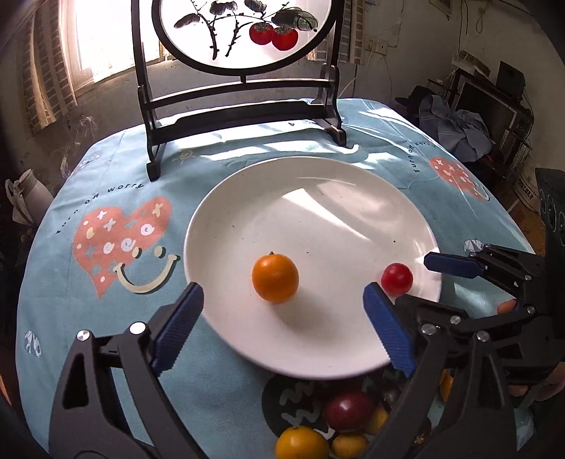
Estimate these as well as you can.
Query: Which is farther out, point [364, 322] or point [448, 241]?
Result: Point [448, 241]
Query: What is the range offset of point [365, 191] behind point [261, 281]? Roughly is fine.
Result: Roughly 112 mm
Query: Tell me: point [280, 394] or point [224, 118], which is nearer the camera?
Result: Point [280, 394]
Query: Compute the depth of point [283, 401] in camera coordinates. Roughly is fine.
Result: Roughly 128 mm
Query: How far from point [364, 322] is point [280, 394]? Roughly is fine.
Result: Roughly 95 mm
